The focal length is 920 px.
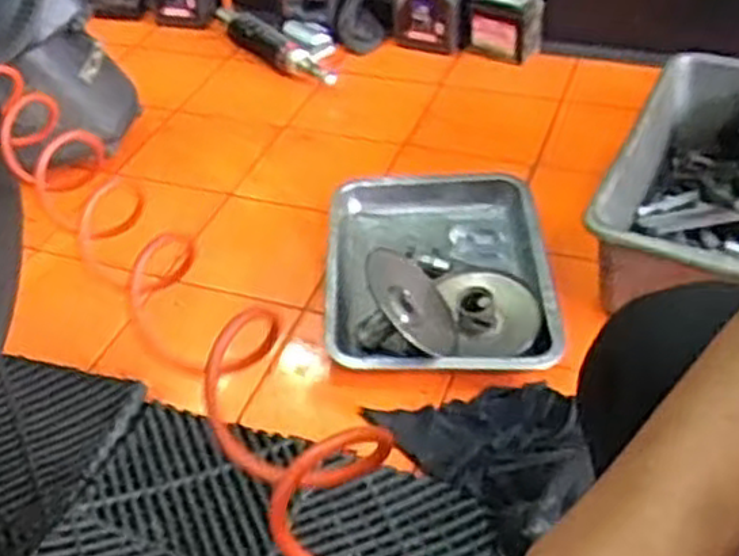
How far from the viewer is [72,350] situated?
3.661 feet

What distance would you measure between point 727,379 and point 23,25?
869 mm

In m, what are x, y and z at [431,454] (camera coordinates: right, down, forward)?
(0.062, 0.179, 0.942)

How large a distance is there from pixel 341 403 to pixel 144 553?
270mm

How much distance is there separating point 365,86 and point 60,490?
90.9 cm

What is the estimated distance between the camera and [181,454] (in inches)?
38.07

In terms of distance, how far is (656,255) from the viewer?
1.021 metres

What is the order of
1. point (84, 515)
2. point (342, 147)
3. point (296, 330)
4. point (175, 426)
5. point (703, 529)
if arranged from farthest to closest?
point (342, 147)
point (296, 330)
point (175, 426)
point (84, 515)
point (703, 529)

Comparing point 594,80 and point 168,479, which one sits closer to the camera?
point 168,479

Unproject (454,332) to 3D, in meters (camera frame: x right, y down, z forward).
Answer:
(0.096, 0.062, 1.060)

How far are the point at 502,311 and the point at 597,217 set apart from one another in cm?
15.5

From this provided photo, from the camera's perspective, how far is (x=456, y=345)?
3.461 ft

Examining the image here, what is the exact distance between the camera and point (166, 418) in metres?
1.003

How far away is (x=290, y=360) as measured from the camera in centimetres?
105.2

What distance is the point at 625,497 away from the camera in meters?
0.325

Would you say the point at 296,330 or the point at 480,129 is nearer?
the point at 296,330

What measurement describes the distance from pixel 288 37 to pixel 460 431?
0.945 metres

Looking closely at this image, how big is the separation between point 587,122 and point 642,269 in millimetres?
465

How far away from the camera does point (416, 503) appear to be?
0.913 metres

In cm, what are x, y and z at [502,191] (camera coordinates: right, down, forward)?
(17.8, -11.6, 126.2)

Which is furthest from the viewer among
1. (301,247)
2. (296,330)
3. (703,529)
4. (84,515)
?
(301,247)

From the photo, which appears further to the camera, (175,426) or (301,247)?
(301,247)

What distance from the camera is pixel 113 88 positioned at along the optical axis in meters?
1.398
